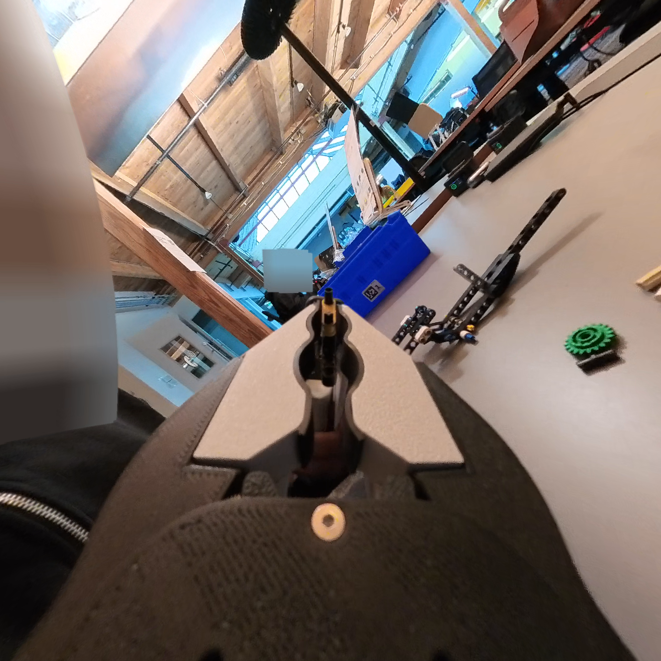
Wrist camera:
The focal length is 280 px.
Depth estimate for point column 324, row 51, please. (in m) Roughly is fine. 4.42
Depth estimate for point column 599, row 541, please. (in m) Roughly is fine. 0.10
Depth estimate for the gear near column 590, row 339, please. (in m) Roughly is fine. 0.14
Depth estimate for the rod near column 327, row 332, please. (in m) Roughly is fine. 0.13
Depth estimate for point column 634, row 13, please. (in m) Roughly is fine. 1.26
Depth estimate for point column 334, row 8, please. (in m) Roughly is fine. 3.87
